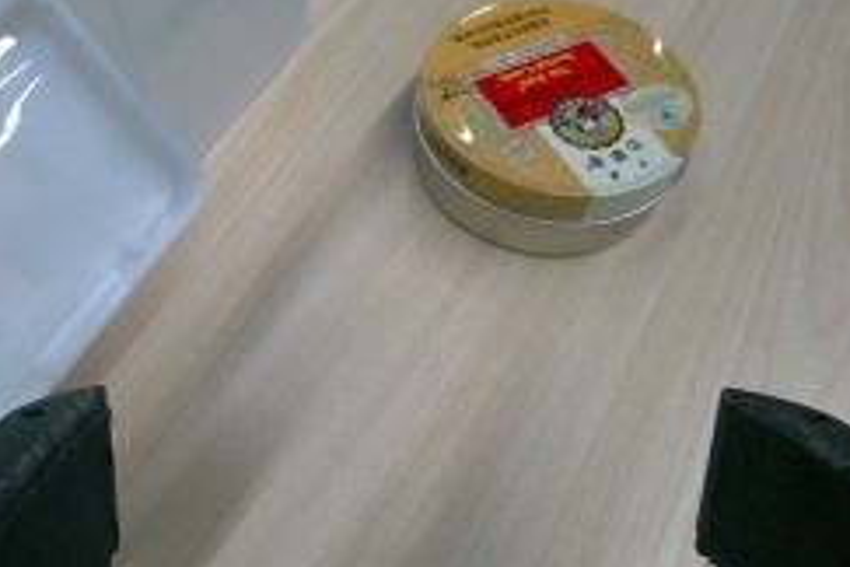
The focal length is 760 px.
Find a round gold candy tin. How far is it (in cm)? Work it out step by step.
Pixel: (557, 92)
Opposite edges: (418, 127), (697, 127)
Apparent span = 697 - 418 = 279 px
Real span ≈ 6.8 cm
Distance from the camera = focal length × real span / apparent span = 760 × 6.8 / 279 = 18.5 cm
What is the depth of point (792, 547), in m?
0.08
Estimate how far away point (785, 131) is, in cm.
21.7
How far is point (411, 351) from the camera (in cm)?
18.2
